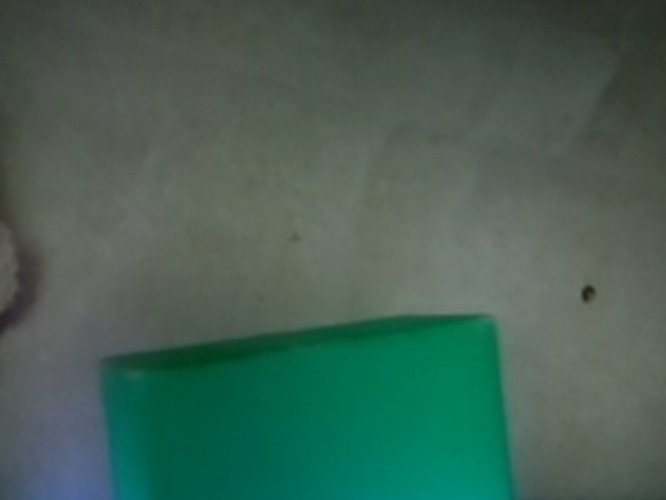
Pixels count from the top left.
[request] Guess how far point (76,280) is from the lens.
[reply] 0.066 m.
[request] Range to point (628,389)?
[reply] 0.077 m.
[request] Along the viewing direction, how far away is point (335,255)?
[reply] 0.072 m.
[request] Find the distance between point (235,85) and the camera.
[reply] 0.071 m.
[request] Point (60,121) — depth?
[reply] 0.067 m.
